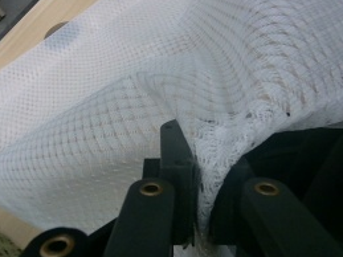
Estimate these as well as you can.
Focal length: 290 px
1. is the camera less than 0.15 m away from the spot at 267,119
Write 1 for yes and 0 for no.
1
2. Camera-to-spot at 253,203 range (m)? Just the number.
0.064
3. What depth would a depth sensor at the camera report for the spot at 11,39 (m)? Just the number.
0.390
4. How far back from the lens is the spot at 19,57 (m)? Just the number.
0.366
5. Would you say the spot at 205,170 is behind the spot at 72,73, depth-wise, from the camera's view? Write 1 for yes and 0 for no.
0
6. Say the depth of the spot at 22,109. [m] Just the number.
0.325
7. I'd like to know the distance between the spot at 253,203 and the spot at 22,109. [m] Just the number.
0.325
8. Distance, the spot at 11,39 to the spot at 19,57 (m)? Just the number.
0.047
